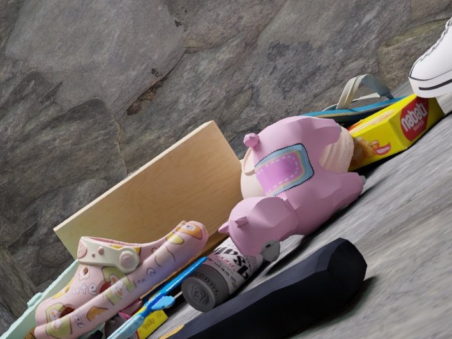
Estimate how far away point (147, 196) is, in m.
0.745
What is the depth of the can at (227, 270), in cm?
57.9
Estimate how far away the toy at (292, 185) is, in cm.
56.6
